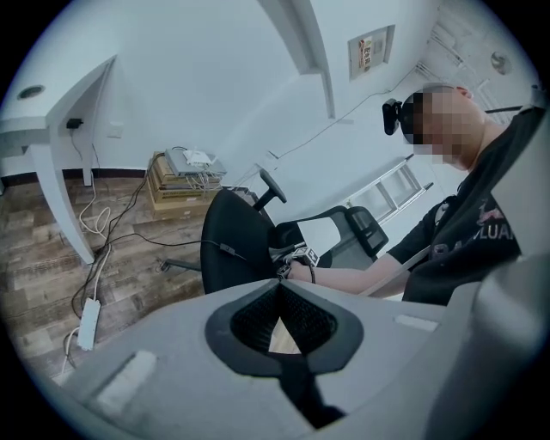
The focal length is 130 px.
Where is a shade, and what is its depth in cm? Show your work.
Position in the image: (326, 237)
Endpoints: (313, 220), (328, 249)
Size in pixels = √((328 − 313)² + (249 − 220)²) = 33 px
Real size ≈ 15.6 cm
Depth = focal length × real size / size in pixels = 130 × 15.6 / 33 = 61.5 cm
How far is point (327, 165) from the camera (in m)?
1.328
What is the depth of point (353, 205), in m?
1.269
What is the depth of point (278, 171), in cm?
153.7
